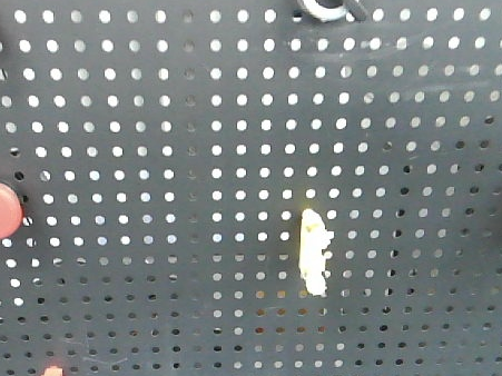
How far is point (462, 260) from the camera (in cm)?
39.8
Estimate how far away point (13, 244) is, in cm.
37.4
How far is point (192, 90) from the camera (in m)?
0.334
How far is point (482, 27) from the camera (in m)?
0.327
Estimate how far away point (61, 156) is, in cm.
34.7
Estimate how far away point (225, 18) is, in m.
0.318
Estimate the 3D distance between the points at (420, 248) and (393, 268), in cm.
2.3
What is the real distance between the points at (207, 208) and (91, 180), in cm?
7.8
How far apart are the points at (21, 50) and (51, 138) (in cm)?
5.3
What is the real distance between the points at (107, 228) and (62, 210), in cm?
3.1
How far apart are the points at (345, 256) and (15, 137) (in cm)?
23.5
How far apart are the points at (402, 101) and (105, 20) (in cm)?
18.7
